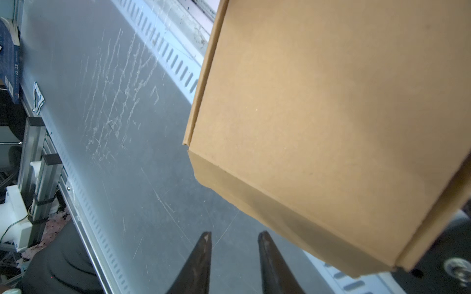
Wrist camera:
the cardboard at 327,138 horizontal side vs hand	Right
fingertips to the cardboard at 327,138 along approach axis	1 in
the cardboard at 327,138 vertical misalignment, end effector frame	2 in up
